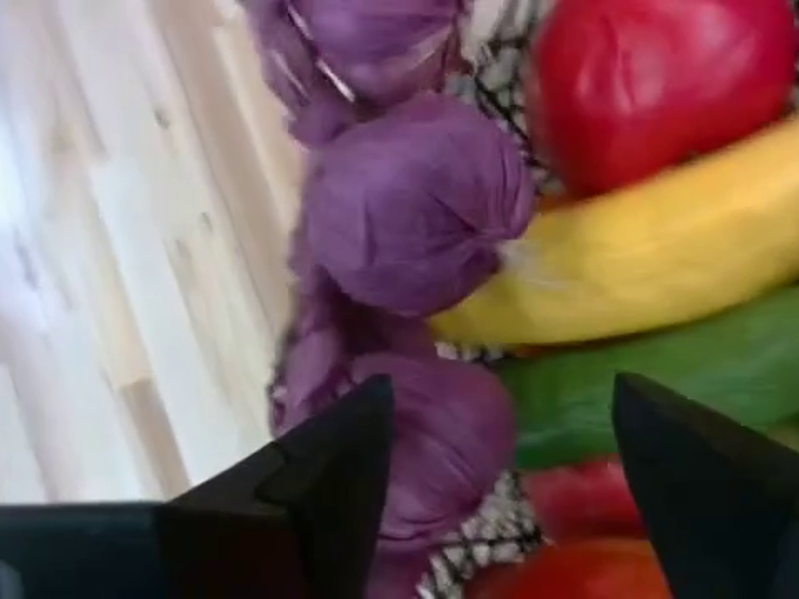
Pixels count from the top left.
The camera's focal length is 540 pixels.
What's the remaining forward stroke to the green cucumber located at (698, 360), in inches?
Approximately 1.3 inches.
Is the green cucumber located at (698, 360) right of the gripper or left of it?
Confirmed: right.
